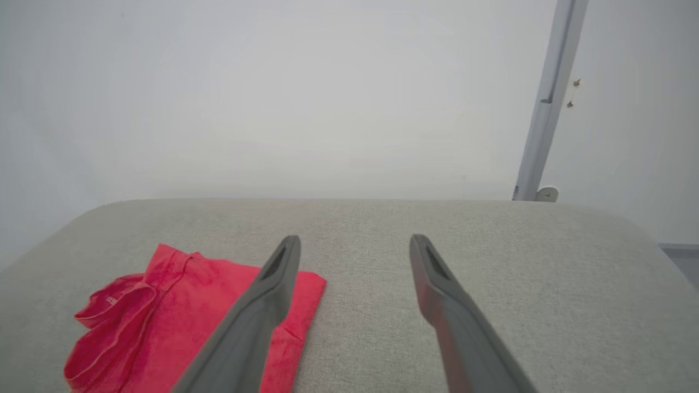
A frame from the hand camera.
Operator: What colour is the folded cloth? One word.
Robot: Red
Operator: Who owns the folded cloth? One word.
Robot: Unknown
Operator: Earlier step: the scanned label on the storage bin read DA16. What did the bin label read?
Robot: It read DA16.
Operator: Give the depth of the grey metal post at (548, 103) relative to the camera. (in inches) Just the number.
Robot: 19.2
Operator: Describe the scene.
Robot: A folded piece of fabric lies on the left side of a flat surface with rounded corners. Two gripper fingers reach in from the bottom of the view. Behind the surface are a plain wall and a slanting post.
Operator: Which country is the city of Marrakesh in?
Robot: Marrakesh is in Morocco.
